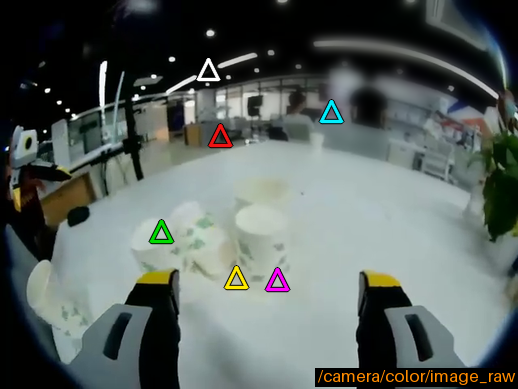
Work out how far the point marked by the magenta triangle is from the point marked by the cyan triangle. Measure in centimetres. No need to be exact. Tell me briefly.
Straight line: 327 cm.

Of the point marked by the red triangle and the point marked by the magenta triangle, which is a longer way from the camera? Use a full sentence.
It would be the point marked by the red triangle.

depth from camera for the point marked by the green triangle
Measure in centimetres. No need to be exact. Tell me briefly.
Roughly 16 cm from the viewpoint.

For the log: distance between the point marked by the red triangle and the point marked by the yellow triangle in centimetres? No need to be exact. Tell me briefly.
Straight line: 628 cm.

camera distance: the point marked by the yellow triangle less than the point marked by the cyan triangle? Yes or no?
yes

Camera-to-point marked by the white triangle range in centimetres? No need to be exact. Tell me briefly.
I'd estimate 443 cm.

